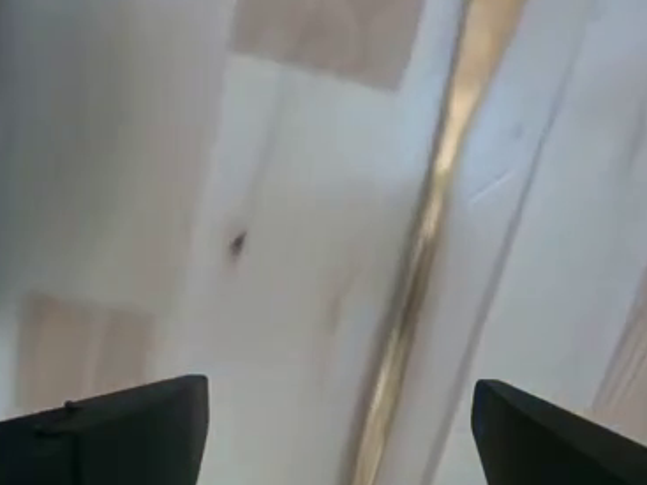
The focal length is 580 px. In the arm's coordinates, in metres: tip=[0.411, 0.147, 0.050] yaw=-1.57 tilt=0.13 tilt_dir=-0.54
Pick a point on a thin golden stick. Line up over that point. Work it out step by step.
Thin golden stick: pixel (402, 320)
Spot straight below the gripper: (312, 318)
Offset right in the picture ≈ 0.026 m
Offset up in the picture ≈ -0.001 m
Picture right, in the arm's axes = (cos(yaw), sin(yaw)) = (cos(-1.57), sin(-1.57)) = (0.001, -1.000)
Picture up, in the arm's axes = (-sin(yaw), cos(yaw)) = (1.000, 0.001)
Move = offset right × picture right + offset up × picture up = 0.026 × (0.001, -1.000) + (-0.001) × (1.000, 0.001) = (-0.001, -0.026) m
New position = tip + move = (0.411, 0.147) + (-0.001, -0.026) = (0.410, 0.121) m
Length of the move = √((-0.001)² + (-0.026)²) = 0.026 m
Lined up before the move (within 0.02 m)? 0.026 ≥ 0.02, so no
